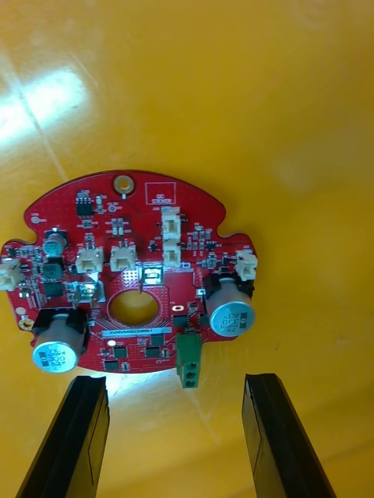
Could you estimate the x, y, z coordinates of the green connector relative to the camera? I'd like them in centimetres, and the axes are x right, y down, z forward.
[0.4, 4.3, 12.0]

